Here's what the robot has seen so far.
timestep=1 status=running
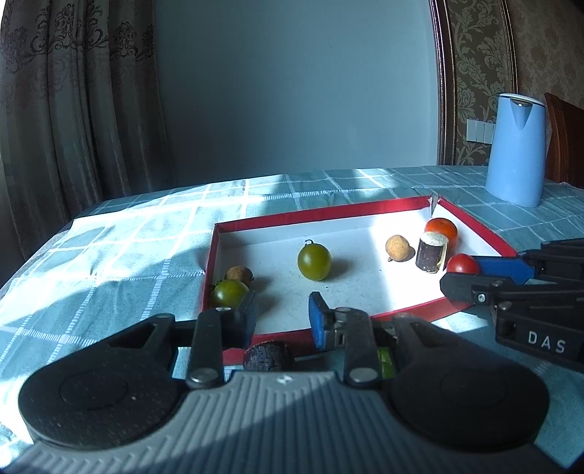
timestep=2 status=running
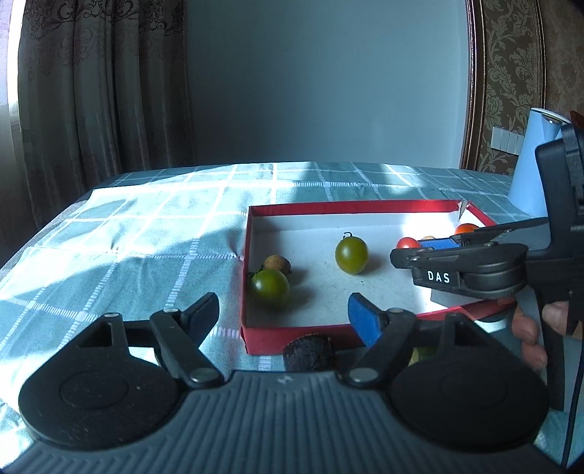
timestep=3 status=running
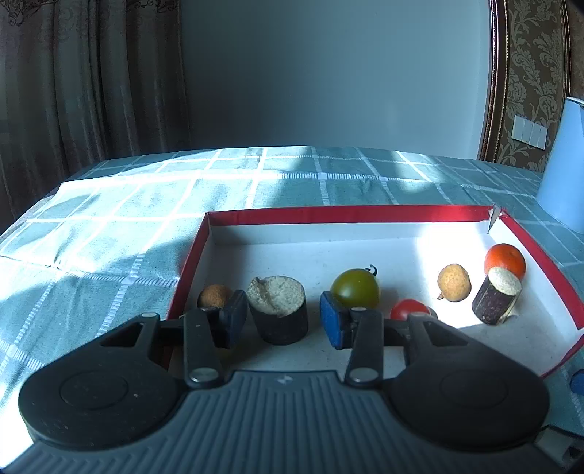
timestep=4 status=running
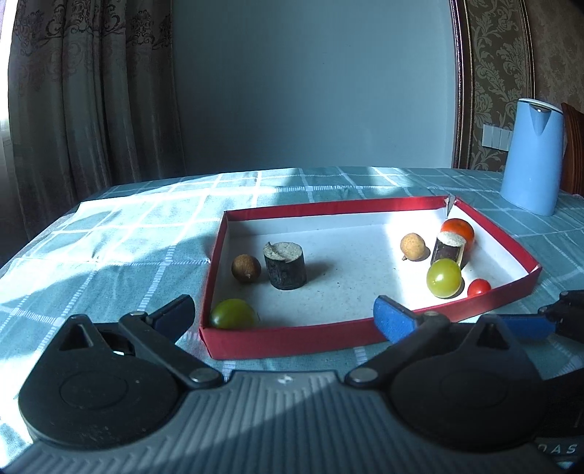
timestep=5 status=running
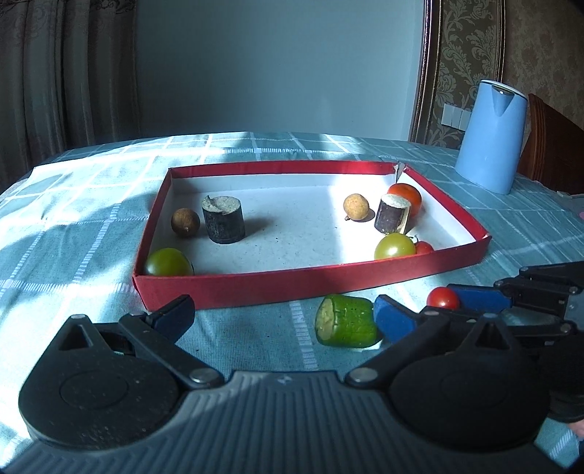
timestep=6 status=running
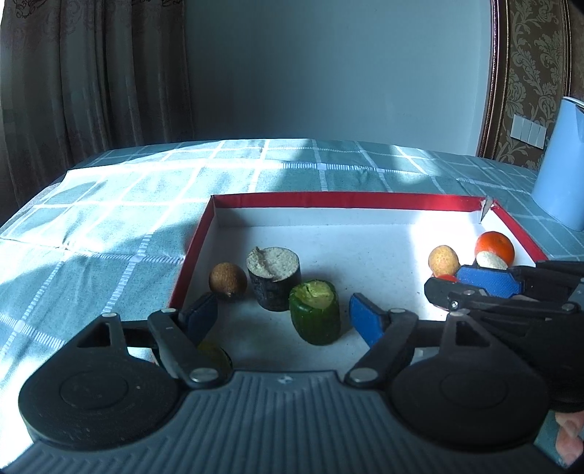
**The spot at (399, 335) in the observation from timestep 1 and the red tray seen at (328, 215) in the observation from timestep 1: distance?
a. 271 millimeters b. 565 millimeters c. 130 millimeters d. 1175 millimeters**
a.

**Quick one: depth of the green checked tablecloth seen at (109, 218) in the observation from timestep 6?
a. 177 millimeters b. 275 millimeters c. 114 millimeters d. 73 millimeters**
b.

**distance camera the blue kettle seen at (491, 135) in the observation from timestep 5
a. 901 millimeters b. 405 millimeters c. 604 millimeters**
b.

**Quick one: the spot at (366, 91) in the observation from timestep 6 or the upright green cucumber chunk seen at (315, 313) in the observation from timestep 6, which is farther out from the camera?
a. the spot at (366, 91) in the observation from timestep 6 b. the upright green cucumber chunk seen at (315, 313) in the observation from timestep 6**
a.

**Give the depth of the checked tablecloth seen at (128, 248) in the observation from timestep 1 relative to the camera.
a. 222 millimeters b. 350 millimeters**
b.

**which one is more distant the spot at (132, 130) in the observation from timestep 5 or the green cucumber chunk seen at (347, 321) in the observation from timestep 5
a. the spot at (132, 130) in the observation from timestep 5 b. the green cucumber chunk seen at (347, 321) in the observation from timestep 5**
a.

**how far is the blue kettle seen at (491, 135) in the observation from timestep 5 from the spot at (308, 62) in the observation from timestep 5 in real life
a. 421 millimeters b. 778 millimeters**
b.

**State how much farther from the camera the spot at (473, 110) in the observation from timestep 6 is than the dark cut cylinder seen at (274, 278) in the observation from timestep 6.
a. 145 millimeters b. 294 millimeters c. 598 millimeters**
c.

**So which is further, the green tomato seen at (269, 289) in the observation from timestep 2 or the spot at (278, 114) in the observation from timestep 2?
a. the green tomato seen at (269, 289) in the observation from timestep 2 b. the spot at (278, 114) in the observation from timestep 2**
b.

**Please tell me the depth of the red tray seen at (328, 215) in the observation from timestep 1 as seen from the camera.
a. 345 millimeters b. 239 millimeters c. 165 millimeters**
a.

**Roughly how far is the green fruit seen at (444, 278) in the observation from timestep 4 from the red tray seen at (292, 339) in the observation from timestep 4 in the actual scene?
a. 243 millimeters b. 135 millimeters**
b.

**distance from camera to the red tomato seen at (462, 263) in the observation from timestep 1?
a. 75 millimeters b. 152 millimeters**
b.

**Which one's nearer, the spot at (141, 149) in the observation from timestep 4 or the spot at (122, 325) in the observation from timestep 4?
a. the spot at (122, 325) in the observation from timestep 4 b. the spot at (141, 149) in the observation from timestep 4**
a.

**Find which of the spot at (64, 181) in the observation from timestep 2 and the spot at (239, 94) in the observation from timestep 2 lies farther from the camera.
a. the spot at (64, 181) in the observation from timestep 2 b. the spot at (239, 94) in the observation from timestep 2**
b.

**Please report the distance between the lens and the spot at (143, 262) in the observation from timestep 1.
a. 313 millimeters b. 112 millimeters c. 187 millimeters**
a.

